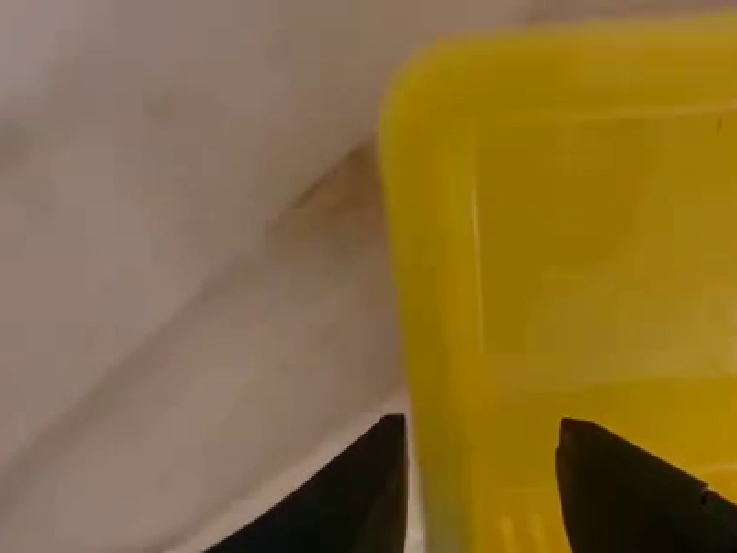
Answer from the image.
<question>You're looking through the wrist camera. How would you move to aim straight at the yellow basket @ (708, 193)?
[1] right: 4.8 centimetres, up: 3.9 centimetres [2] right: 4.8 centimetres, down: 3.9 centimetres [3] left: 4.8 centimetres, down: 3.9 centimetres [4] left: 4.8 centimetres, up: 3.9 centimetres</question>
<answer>1</answer>
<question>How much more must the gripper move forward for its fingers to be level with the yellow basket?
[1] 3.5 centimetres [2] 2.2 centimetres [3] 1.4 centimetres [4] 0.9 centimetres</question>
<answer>1</answer>
